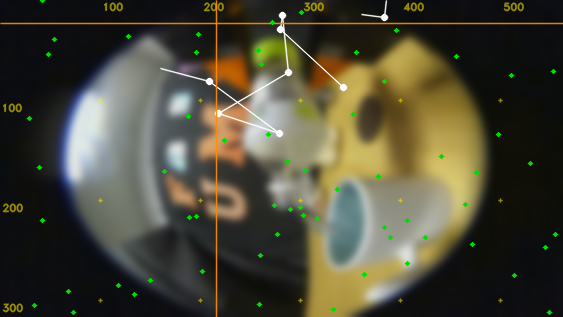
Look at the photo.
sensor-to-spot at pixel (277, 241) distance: 29.3 in
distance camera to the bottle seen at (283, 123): 2.9 in
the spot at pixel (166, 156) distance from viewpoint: 33.9 in
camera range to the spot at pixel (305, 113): 3.1 in
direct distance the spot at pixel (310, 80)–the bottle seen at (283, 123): 2.9 in
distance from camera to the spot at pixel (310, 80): 4.4 in
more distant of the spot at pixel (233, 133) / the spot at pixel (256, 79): the spot at pixel (233, 133)
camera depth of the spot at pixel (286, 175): 3.3 in
